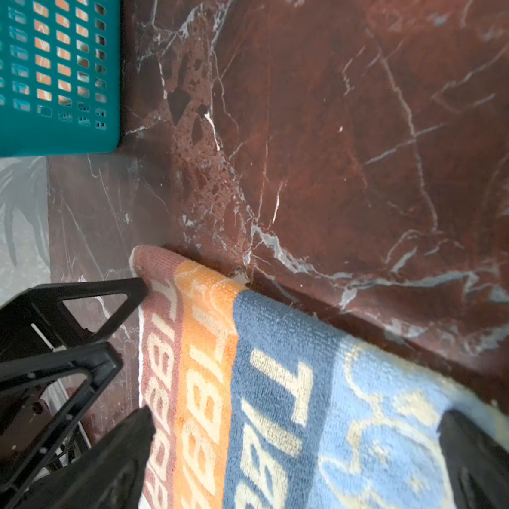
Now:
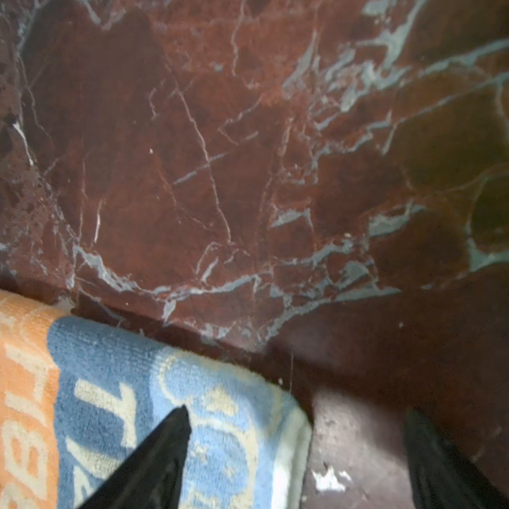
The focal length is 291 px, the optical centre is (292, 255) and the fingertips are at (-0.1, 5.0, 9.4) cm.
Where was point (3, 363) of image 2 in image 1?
[189, 322]
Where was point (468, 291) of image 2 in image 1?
out of view
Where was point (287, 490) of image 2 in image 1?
out of view
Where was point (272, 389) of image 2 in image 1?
[490, 411]
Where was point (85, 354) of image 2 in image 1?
[267, 329]
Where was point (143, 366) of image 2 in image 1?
[327, 352]
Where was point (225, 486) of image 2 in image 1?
[410, 499]
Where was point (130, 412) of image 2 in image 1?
[304, 392]
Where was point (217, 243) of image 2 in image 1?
[418, 231]
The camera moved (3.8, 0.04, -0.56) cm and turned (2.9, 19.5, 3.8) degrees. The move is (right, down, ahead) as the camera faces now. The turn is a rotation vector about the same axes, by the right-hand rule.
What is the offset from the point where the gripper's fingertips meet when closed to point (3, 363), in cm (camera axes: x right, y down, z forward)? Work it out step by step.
In image 1: (189, 322)
Lens distortion: small
With the camera's turn undone = (189, 322) rotated by (-2.9, -19.5, -3.8) degrees = (60, 366)
Disparity in x = 60 - 3 = 57 px
Pixels from centre = 60 - 292 = -232 px
Depth = (focal length * move right - pixels from centre * move ahead) / disparity = (291 * 3.8 - (-232) * (-0.56)) / 57 = (1105.8 - 129.92) / 57 = 975.88 / 57 = 17.1 cm
Right of the camera ~ -17.0 cm
Down from the camera ~ 6.0 cm
Offset = (right, down, depth) - fingertips = (-17.0, 6.0, 17.1) - (-0.1, 5.0, 9.4) = (-16.9, 1.0, 7.7) cm
Would closing now pinch that exact spot? no
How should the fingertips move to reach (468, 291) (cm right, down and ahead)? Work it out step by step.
In image 1: out of view, so can't triangulate
Depth ~ 8.8 cm
Right of the camera = (x - centre x) * depth / focal length = (468 - 292) * 8.8 / 291 = 5.3 cm
Down from the camera = (y - centre y) * depth / focal length = (291 - 255) * 8.8 / 291 = 1.1 cm
Offset = (right, down, depth) - fingertips = (5.3, 1.1, 8.8) - (-0.1, 5.0, 9.4) = (5.4, -3.9, -0.6) cm
Would closing now pinch that exact spot? no
